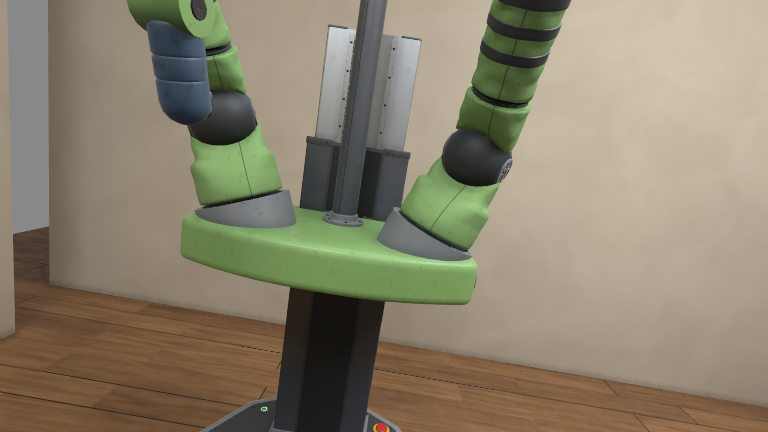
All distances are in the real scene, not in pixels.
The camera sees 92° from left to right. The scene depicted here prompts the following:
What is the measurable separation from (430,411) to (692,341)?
152.2 cm

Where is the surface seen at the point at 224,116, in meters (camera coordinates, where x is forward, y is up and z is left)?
(0.626, 0.169, 0.270)

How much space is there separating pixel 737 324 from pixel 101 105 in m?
3.516

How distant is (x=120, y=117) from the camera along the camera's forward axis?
191.3cm

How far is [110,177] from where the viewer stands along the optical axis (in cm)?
197.2

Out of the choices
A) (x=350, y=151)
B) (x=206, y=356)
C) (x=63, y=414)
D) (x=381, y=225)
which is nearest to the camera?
(x=350, y=151)

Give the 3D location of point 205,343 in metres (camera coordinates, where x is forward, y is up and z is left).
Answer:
(1.785, -0.616, 0.862)

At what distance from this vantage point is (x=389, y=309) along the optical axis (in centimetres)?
202.8

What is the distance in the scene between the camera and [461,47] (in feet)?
5.834

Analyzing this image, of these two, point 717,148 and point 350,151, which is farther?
point 717,148

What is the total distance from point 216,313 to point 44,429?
2.993 feet

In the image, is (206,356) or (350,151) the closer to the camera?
(350,151)

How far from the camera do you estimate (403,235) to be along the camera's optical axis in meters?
0.631

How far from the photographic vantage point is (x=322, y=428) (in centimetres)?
97.8

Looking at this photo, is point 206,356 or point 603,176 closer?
point 206,356

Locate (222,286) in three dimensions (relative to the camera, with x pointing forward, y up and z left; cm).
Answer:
(205.0, -39.1, 89.6)

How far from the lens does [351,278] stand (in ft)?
1.952

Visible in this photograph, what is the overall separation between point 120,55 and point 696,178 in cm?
294.2

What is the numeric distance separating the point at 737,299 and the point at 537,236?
109.8cm

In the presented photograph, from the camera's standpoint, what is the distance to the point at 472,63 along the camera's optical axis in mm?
1788

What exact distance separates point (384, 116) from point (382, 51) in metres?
0.139

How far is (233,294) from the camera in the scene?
2.055 metres

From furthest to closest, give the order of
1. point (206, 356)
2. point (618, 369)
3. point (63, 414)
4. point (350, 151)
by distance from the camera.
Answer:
point (618, 369), point (206, 356), point (63, 414), point (350, 151)
